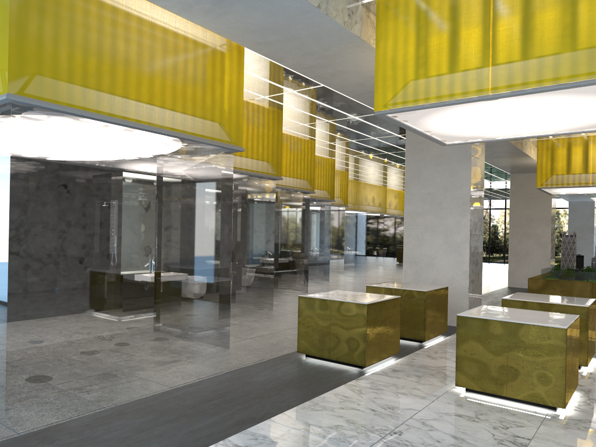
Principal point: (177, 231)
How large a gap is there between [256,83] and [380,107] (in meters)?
4.98

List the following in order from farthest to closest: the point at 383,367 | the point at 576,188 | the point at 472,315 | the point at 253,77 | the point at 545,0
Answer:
1. the point at 576,188
2. the point at 253,77
3. the point at 383,367
4. the point at 472,315
5. the point at 545,0

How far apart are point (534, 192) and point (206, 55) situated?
21363mm

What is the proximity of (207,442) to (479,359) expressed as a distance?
14.3 feet

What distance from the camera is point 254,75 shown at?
11.5 m

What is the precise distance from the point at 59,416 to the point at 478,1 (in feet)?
25.1

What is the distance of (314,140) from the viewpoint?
63.1ft

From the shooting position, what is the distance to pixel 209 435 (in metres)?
5.55

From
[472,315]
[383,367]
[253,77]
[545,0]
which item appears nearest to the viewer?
[545,0]

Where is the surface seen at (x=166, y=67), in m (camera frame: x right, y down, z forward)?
(-0.16, -2.68, 8.15)

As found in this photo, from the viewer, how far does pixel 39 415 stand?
19.8 ft

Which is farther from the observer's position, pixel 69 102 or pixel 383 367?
pixel 383 367

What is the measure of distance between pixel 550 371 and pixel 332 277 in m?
20.2

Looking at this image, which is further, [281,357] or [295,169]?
[295,169]

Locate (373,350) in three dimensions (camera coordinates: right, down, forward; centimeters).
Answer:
(334, 204, 847)

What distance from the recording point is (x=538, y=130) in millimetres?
8514

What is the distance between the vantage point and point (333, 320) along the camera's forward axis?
28.4 ft

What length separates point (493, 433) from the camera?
5.81 m

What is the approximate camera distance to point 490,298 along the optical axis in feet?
61.5

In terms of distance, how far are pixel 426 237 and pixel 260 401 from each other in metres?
8.84

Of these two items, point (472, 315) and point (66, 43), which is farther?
point (472, 315)

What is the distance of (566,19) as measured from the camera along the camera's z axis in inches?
236

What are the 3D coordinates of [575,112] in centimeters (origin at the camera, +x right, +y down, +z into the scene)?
(579, -173, 722)
